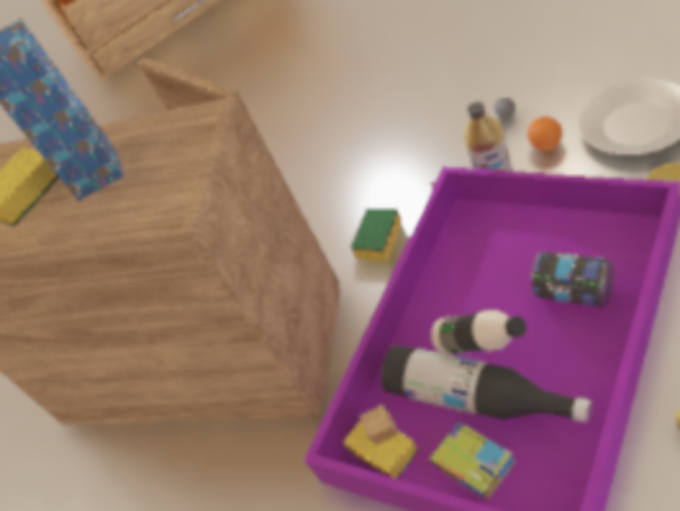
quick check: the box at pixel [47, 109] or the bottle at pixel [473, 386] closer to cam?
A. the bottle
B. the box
B.

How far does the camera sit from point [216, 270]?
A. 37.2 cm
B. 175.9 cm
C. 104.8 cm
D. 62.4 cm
C.

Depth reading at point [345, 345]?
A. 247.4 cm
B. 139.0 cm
B.

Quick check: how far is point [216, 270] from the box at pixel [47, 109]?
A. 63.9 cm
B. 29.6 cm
B.

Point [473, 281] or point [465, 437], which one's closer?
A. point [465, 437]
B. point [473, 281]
A.

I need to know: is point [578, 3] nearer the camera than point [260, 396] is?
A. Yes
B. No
B.

